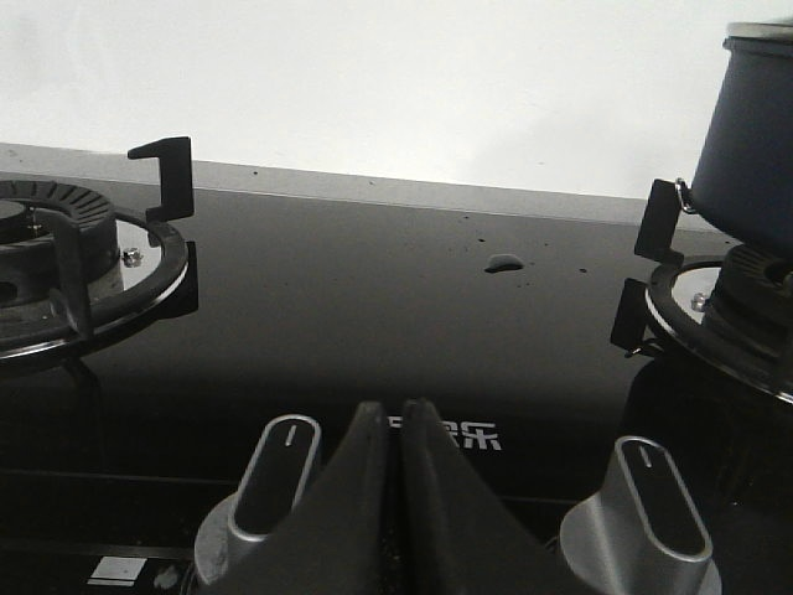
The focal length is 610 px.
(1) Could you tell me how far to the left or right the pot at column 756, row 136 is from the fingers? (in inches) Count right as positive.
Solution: +6.3
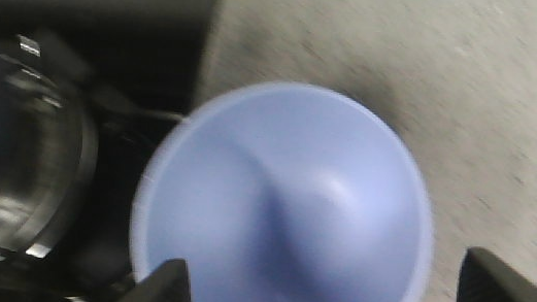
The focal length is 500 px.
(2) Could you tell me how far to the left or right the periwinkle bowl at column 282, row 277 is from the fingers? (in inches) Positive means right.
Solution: -1.0
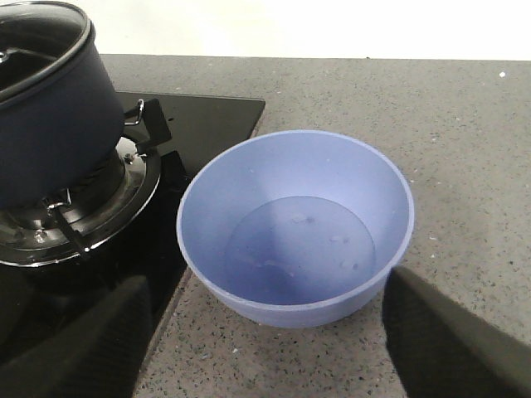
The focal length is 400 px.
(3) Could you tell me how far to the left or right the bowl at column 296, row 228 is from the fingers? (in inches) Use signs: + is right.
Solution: +0.9
